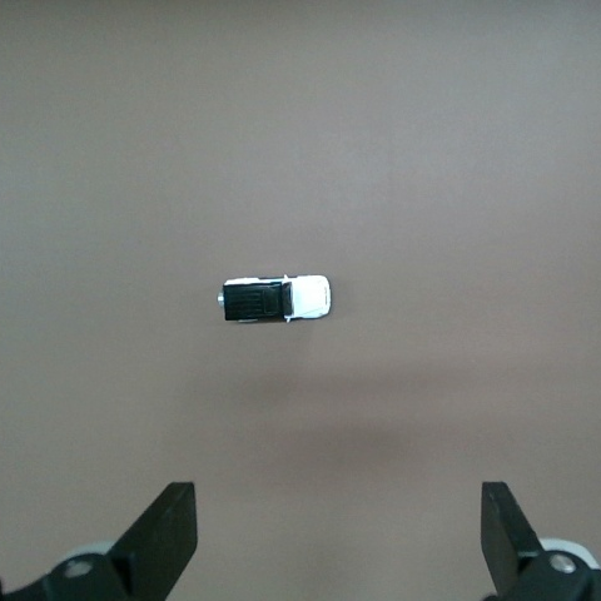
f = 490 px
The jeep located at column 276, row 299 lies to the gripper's left.
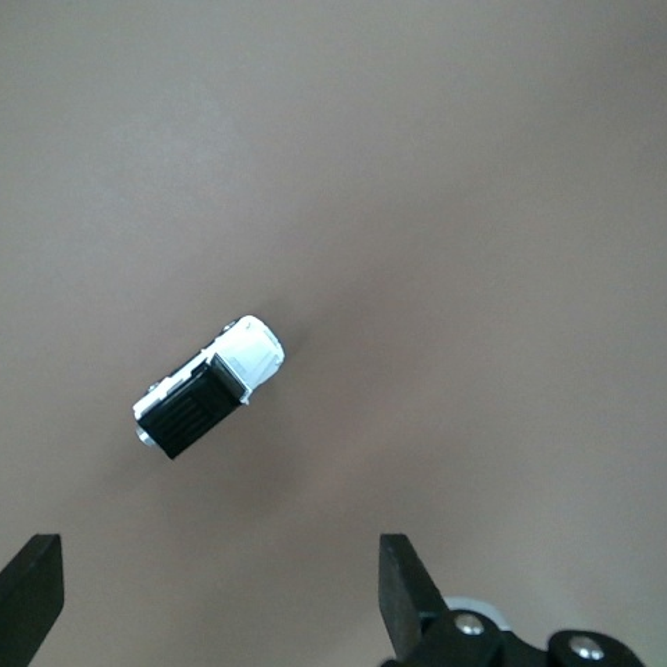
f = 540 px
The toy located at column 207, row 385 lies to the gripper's left.
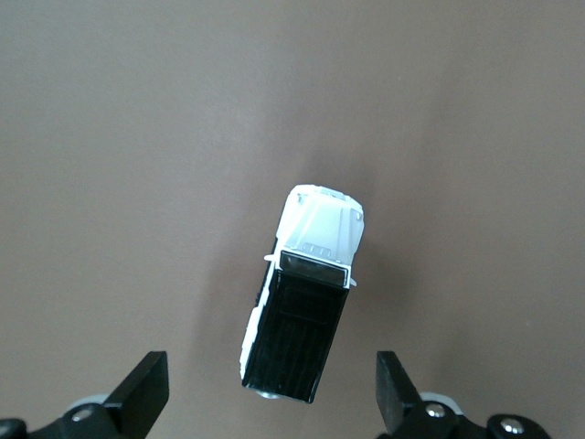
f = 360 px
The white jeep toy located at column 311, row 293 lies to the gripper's right.
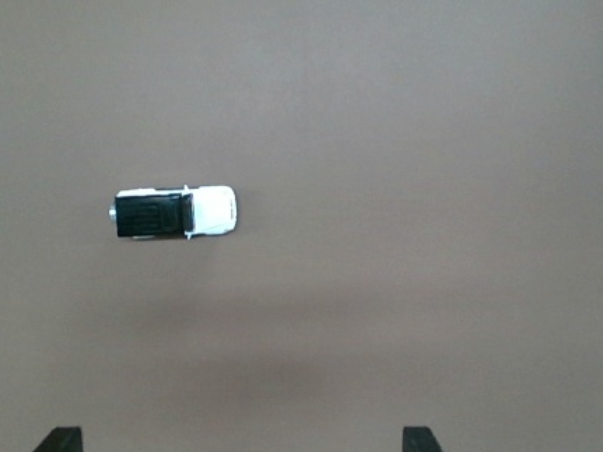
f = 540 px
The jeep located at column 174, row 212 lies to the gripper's left.
